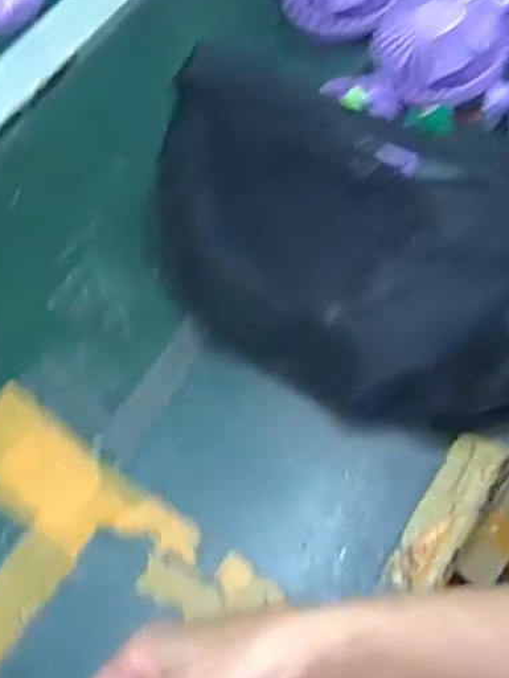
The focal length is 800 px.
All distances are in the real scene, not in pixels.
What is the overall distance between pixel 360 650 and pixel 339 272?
0.198m

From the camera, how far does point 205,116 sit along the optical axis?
19.66 inches

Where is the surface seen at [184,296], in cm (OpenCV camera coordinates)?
(-4.4, -2.5, 49.5)

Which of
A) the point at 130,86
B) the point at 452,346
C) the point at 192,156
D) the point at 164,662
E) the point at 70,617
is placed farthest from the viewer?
the point at 130,86

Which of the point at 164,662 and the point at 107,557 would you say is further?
the point at 107,557

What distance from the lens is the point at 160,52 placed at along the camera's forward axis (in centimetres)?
60.9

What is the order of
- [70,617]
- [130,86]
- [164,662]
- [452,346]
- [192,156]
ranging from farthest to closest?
[130,86] → [192,156] → [452,346] → [70,617] → [164,662]

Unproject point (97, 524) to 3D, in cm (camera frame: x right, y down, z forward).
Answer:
(-8.7, 10.2, 43.2)

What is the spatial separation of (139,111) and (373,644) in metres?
0.402

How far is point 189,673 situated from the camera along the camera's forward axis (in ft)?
1.043

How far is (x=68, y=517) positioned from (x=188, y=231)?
0.617 feet

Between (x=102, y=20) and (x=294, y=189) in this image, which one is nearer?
(x=294, y=189)

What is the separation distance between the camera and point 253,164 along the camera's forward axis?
0.480 metres

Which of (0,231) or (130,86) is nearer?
(0,231)

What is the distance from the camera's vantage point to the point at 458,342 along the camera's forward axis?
44.7cm

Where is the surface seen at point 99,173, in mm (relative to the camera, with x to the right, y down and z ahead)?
(-106, -112, 551)

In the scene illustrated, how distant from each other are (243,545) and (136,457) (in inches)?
3.07

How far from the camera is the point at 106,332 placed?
1.600 ft

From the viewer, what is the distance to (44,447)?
45.2 cm

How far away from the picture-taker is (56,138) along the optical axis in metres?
0.567

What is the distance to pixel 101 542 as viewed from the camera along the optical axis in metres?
0.426

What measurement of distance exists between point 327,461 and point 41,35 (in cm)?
39.3

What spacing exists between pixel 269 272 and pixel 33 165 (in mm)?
196
